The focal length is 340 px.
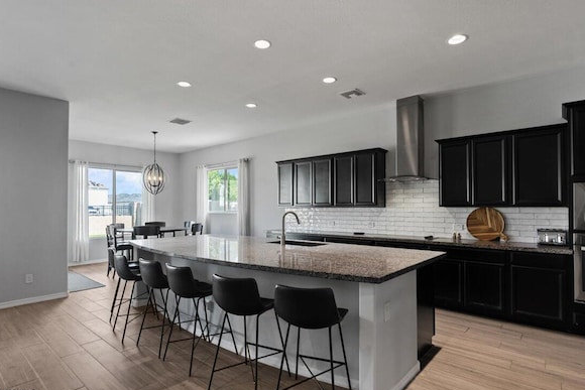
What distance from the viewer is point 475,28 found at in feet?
9.61

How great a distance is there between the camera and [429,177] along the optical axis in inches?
189

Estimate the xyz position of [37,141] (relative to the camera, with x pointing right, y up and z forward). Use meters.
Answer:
(-3.54, 0.74, 4.61)

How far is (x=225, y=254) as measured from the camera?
2878 millimetres

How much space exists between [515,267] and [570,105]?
67.9 inches

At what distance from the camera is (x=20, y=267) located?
14.5ft

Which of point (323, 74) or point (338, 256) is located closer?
point (338, 256)

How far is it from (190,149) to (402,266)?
773 centimetres

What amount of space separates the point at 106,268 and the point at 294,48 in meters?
6.33

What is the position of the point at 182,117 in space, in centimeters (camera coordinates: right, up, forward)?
(-191, 134, 578)

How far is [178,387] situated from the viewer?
239 centimetres

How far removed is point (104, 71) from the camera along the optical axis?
3762mm

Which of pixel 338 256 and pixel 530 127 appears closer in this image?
pixel 338 256

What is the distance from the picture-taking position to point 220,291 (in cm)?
234

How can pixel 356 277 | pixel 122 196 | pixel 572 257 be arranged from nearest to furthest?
pixel 356 277
pixel 572 257
pixel 122 196

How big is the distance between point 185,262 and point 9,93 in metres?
3.36

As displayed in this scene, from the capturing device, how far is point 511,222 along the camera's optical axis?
13.6 ft

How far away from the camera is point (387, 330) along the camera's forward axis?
2.24m

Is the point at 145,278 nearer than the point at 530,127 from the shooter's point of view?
Yes

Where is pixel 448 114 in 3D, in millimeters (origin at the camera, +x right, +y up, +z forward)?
(2130, 1102, 4652)

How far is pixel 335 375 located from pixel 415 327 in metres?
0.74

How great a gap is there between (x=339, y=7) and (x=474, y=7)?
1.04m

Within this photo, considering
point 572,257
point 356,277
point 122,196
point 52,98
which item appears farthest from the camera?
point 122,196
